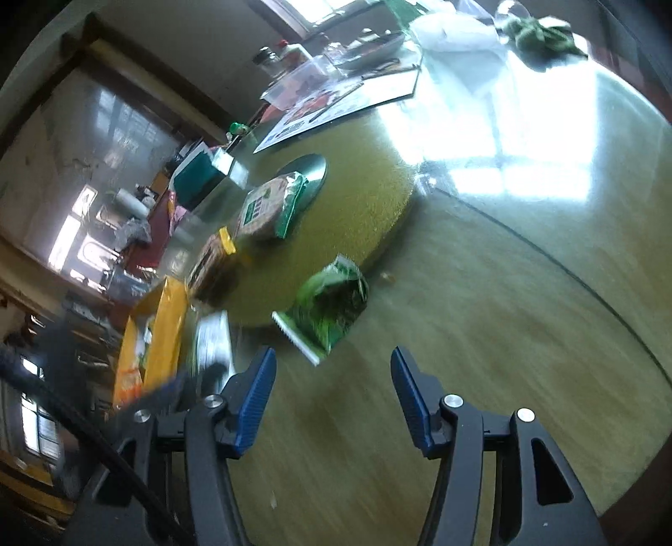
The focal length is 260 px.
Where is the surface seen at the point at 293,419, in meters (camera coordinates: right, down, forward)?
(-0.030, 0.102, 0.176)

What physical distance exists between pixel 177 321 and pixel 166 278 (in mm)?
60

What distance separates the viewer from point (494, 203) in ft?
0.484

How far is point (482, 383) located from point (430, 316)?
0.053m

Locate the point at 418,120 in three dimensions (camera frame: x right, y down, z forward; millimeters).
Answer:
(87, -165, 213)

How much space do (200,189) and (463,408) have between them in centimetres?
57.6

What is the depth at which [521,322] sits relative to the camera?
11.4cm

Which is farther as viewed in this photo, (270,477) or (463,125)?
(463,125)

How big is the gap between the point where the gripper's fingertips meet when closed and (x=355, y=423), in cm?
5.7

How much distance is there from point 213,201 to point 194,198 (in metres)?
0.068

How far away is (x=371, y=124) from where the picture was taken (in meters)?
0.251

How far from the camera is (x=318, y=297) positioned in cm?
13.1

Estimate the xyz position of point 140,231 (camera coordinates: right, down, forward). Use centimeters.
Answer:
(-102.2, -28.1, 107.8)

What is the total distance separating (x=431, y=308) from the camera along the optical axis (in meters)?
0.152

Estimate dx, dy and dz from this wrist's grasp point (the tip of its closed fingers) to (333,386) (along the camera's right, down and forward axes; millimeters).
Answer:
(-1, 34, 41)

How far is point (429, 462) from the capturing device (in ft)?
0.366

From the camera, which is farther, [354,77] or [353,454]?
[354,77]

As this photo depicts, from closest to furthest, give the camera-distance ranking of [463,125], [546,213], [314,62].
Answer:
[546,213] < [463,125] < [314,62]

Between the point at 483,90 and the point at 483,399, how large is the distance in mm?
289

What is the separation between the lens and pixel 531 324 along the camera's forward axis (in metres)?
0.110

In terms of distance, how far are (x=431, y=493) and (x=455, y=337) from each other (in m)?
0.093

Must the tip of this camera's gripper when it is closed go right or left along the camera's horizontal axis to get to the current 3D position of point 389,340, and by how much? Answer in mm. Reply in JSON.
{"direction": "right", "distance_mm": 35}

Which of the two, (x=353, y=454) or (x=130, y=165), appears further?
(x=130, y=165)

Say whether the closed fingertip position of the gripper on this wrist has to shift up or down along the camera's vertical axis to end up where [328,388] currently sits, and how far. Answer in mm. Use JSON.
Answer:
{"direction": "down", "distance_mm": 36}

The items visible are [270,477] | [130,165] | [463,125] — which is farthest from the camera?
[130,165]

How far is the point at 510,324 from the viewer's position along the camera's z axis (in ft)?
0.386

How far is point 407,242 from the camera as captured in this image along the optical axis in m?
0.182
